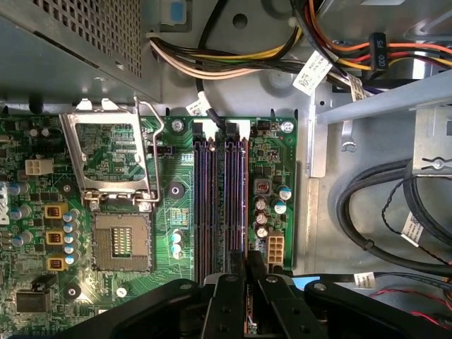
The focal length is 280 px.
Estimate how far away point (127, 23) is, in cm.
13.0
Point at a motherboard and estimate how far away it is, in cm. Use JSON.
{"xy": [118, 208], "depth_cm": 19.0}
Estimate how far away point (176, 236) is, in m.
0.188
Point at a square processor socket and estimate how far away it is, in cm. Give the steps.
Pixel: (121, 236)
Edges: (93, 242), (151, 242)
Span in the image = 151 - 93 = 58 px
True span ≈ 4.1 cm
Distance from the camera = focal length · true span / span in the image = 280 · 4.1 / 58 = 19.8 cm
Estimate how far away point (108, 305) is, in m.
0.199
